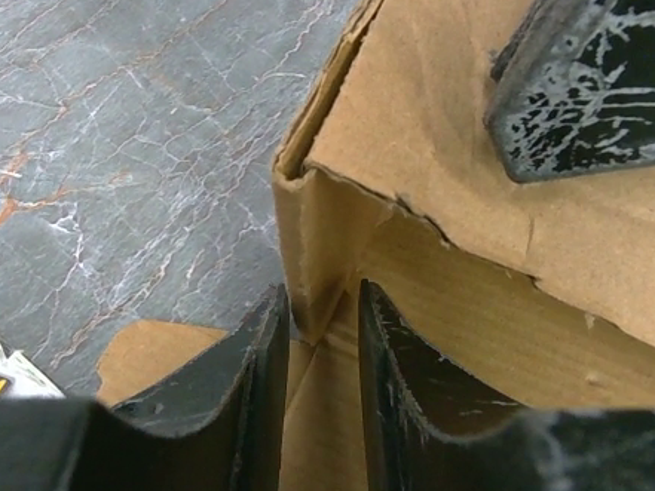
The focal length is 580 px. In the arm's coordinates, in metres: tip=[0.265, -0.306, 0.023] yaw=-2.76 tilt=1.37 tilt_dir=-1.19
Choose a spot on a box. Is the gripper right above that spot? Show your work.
Box: pixel (624, 290)
Going straight down, the gripper lands at: (322, 301)
Error right in the image ≈ 0.045 m
Error up in the image ≈ -0.023 m
Image right, in the arm's axes = (cos(yaw), sin(yaw)) = (cos(-2.76), sin(-2.76)) = (-0.928, -0.372)
Image up, in the arm's axes = (-sin(yaw), cos(yaw)) = (0.372, -0.928)
Move = error right * image right + error up * image up = 0.045 * (-0.928, -0.372) + (-0.023) * (0.372, -0.928) = (-0.050, 0.005) m
Target = tip + move = (0.265, -0.306) + (-0.050, 0.005) = (0.215, -0.301) m
Length of the move = sqrt((-0.050)^2 + 0.005^2) = 0.050 m
Lined up (within 0.02 m)? 0.050 >= 0.02, so no
